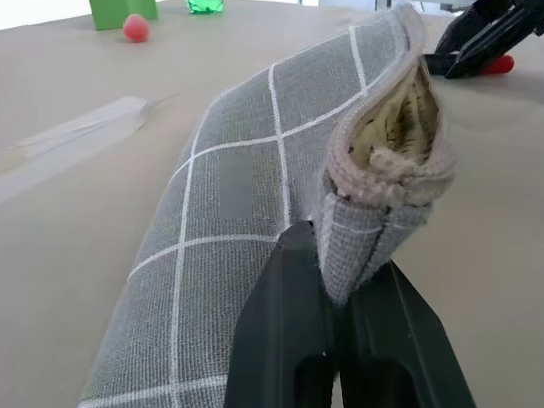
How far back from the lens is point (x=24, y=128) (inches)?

10.8 in

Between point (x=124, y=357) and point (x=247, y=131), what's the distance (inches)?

3.4 in

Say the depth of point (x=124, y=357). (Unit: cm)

9.6 cm

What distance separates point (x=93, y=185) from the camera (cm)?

21.0 cm

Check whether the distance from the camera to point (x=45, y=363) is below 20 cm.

yep

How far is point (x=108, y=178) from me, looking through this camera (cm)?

21.5 cm

